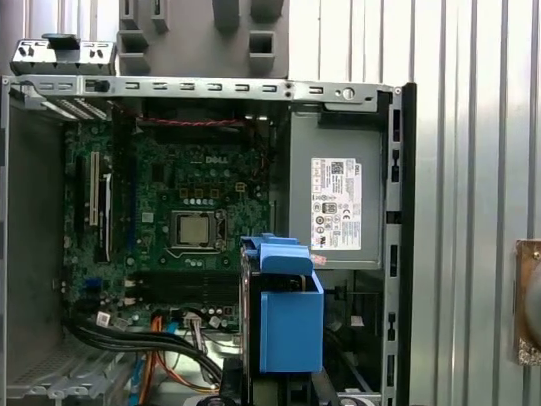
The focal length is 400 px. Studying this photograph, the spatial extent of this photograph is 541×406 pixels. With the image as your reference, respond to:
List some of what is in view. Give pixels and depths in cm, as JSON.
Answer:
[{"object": "motherboard", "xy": [182, 215], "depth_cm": 46.4}, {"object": "grey power supply box", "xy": [336, 204], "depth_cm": 33.9}]

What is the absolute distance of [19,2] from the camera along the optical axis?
0.48 meters

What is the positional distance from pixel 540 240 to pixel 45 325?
599mm

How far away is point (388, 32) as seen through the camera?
0.51 m

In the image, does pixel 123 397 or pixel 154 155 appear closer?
pixel 123 397

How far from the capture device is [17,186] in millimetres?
349

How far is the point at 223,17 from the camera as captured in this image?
0.47m

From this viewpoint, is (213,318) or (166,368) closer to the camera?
(166,368)

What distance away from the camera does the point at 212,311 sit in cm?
45.7

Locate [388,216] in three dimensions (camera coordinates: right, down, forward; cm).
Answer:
(9.8, 1.1, 33.4)

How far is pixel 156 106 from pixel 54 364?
0.28 m

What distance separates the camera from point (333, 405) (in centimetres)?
10.7

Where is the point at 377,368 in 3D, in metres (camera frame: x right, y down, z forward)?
(0.094, 0.145, 0.345)

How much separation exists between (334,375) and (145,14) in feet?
1.52

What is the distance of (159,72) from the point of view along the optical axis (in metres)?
0.48

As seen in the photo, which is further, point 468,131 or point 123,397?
point 468,131

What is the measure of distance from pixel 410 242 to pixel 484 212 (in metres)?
0.24

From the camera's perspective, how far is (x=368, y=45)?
51.0cm
